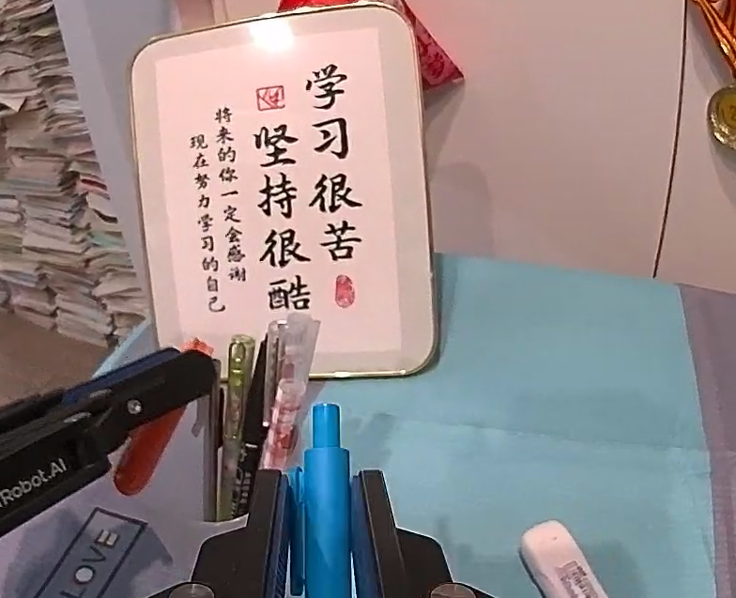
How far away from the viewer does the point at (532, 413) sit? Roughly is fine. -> 13 in
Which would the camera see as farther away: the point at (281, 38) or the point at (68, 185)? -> the point at (68, 185)
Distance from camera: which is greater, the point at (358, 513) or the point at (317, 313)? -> the point at (317, 313)
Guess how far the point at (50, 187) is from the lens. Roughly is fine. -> 41 in
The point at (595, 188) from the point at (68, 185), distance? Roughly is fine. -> 37 in
